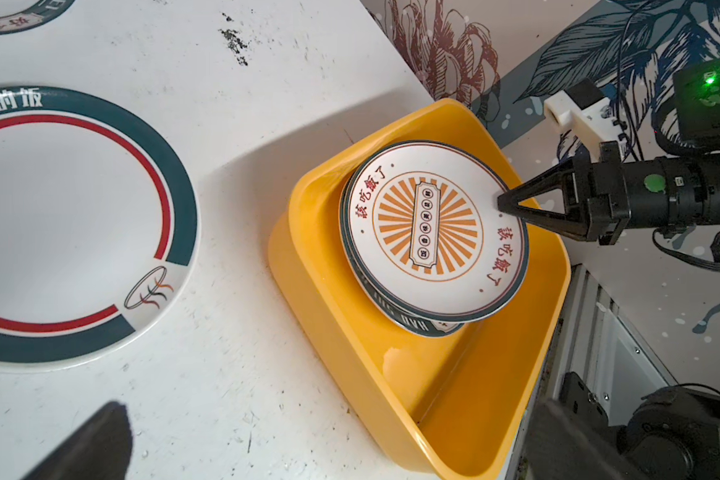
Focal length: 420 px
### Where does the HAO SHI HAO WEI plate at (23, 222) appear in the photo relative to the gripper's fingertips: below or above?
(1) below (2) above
2

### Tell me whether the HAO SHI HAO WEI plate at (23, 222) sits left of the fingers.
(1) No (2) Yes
2

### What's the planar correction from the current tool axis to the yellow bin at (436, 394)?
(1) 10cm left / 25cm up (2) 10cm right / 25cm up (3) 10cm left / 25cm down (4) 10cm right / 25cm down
4

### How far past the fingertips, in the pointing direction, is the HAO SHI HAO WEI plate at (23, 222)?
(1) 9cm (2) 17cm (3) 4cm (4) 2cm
2

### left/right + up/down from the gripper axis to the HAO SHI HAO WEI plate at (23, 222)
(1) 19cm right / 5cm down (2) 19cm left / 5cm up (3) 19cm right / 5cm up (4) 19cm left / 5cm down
4

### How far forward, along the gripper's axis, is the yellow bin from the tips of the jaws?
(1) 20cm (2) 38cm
1

